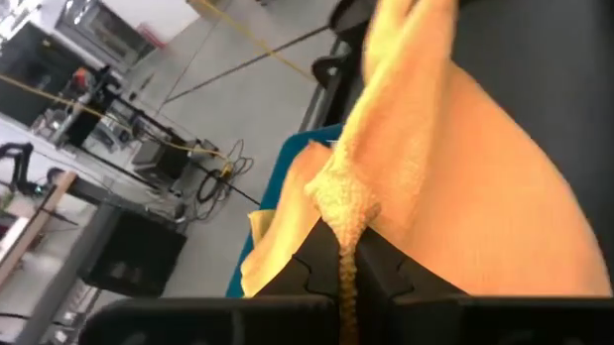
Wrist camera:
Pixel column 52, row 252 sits 2.58m from the camera.
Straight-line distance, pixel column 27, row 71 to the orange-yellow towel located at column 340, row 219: 3.62m.
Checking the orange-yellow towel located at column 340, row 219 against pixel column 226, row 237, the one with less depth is the orange-yellow towel located at column 340, row 219.
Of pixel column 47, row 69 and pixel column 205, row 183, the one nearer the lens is pixel column 205, row 183.
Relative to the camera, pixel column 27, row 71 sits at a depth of 2.71m.
